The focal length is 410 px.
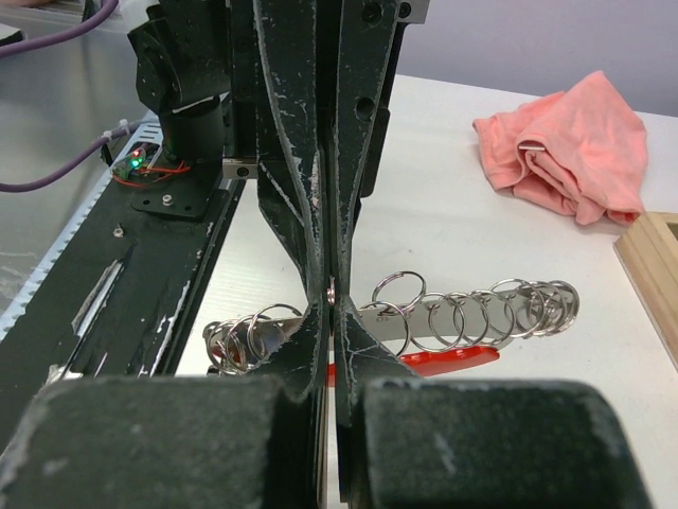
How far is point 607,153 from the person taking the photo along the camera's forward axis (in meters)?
0.486

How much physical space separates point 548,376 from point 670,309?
13.5 cm

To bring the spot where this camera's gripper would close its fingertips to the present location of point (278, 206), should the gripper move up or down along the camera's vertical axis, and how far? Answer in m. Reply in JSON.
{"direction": "up", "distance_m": 0.040}

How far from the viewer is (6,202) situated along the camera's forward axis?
1.259 feet

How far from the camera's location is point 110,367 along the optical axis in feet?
0.966

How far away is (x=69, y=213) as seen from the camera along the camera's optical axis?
1.253 feet

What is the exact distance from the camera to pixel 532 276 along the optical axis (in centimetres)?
39.2

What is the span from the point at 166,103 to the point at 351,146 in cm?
26.2

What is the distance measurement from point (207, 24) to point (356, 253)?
218mm

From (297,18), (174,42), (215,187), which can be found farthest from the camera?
(215,187)

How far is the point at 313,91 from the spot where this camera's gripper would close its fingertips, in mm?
77

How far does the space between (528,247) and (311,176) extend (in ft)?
1.086

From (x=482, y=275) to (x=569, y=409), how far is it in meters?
0.373

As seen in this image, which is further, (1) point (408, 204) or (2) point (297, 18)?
(1) point (408, 204)

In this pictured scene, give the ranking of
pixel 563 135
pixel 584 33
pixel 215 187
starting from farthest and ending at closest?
1. pixel 584 33
2. pixel 563 135
3. pixel 215 187

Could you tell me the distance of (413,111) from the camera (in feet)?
1.821

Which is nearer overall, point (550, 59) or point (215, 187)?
point (215, 187)

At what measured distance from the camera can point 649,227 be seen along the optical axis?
1.261 feet

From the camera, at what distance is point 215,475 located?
0.096 feet

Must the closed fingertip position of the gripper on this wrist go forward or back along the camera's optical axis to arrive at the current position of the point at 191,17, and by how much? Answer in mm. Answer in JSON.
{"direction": "forward", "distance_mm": 110}

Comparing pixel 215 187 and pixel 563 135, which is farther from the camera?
pixel 563 135

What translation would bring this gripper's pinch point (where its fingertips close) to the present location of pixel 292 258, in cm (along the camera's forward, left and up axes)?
(3.8, 1.9, 1.6)

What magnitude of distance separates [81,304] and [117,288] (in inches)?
1.09

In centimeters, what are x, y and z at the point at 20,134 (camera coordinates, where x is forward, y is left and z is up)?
(44.7, 34.8, 13.3)

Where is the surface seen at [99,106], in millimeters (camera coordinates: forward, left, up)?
(494, 289, 180)

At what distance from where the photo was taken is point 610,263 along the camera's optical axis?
16.26 inches

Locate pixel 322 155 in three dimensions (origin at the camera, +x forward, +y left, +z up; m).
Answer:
(0.155, 0.006, 0.038)
